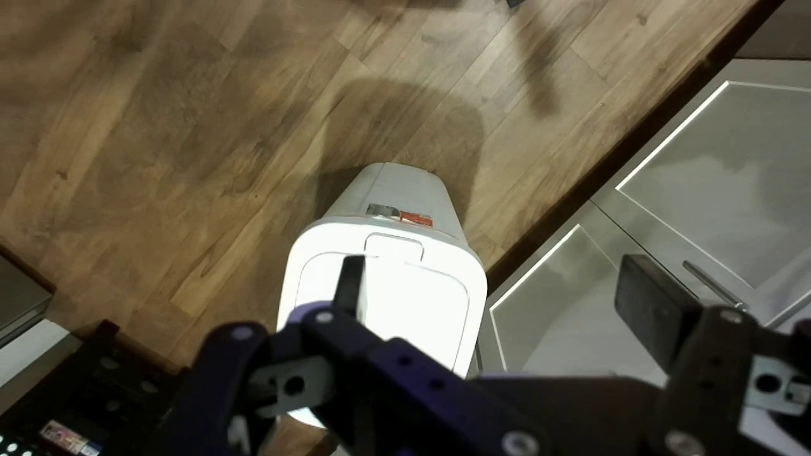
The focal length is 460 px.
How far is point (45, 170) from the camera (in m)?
1.286
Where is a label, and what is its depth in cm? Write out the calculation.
Pixel: (395, 214)
Edges: (367, 208), (432, 221)
Span in pixels = √((432 − 367)² + (221 − 208)²) = 66 px
Actual span ≈ 11.2 cm
Depth = focal length × actual span / span in pixels = 460 × 11.2 / 66 = 78.1 cm
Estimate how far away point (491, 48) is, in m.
1.136
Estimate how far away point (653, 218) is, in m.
0.878
